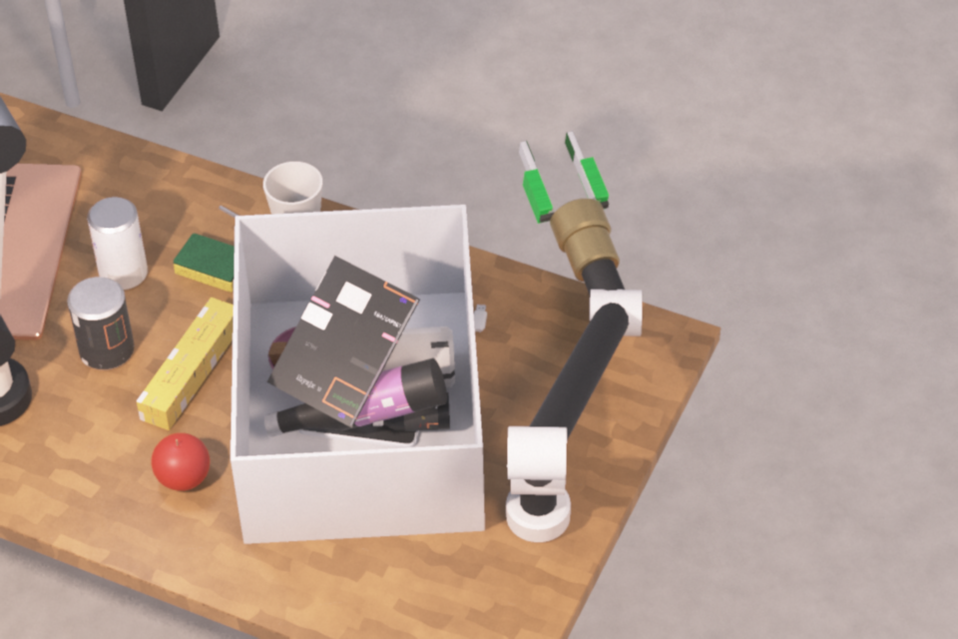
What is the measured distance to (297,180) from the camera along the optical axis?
324.0 cm

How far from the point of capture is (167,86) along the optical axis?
4462 mm

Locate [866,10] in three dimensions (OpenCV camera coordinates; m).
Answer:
(0.764, -0.609, 4.635)

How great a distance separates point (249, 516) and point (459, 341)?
1.357 feet

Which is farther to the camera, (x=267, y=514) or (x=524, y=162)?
(x=524, y=162)

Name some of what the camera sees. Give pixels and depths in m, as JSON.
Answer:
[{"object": "sponge", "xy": [207, 262], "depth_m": 3.202}, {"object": "box", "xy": [188, 365], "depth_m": 3.065}]

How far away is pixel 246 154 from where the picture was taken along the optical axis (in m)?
4.40

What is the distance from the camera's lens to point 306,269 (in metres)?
3.14

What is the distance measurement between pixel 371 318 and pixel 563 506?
33.6cm

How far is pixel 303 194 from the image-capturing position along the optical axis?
10.677 feet

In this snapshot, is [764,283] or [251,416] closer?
[251,416]

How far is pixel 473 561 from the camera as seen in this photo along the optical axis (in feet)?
9.53

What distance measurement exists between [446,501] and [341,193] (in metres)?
1.53

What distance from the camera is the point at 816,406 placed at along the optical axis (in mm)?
3986

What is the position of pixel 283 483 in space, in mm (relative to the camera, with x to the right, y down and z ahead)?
(-235, 198, 2838)

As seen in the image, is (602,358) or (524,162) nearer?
(602,358)

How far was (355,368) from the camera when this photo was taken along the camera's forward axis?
2.94m

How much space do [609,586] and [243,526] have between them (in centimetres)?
100.3
